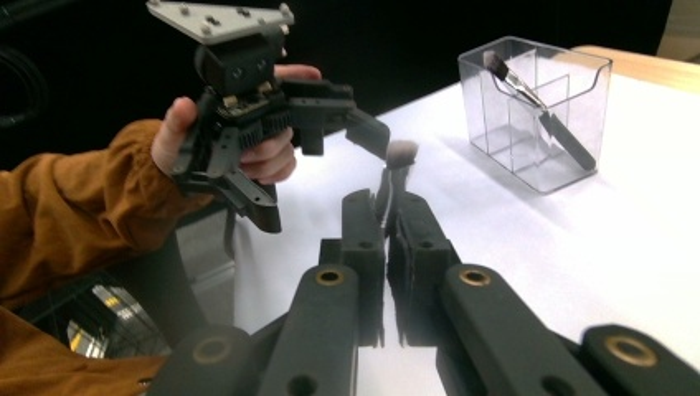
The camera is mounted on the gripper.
The box width? Reply in plain English. Answer: The physical width of the box comes out to 0.130 meters.
Distance of the box from the lens? Reply in plain English. Answer: Relative to the camera, the box sits at a depth of 0.287 meters.
